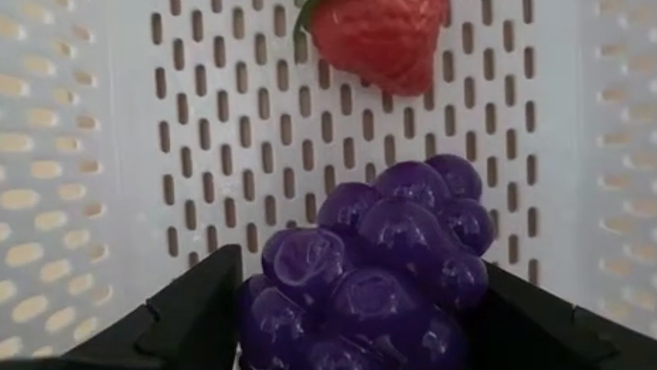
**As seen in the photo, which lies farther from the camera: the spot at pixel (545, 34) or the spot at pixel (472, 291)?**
Measured from the camera, the farther of the spot at pixel (545, 34) and the spot at pixel (472, 291) is the spot at pixel (545, 34).

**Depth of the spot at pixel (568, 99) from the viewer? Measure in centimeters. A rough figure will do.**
From the viewpoint of this photo, the spot at pixel (568, 99) is 12 centimeters away.

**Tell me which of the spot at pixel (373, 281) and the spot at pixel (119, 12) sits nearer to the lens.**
Out of the spot at pixel (373, 281) and the spot at pixel (119, 12), closest to the camera is the spot at pixel (373, 281).

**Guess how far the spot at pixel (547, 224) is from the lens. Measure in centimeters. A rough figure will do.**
In camera coordinates, the spot at pixel (547, 224) has a depth of 12 centimeters.

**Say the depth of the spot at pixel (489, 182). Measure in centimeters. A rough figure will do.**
From where the picture was taken, the spot at pixel (489, 182) is about 12 centimeters away.

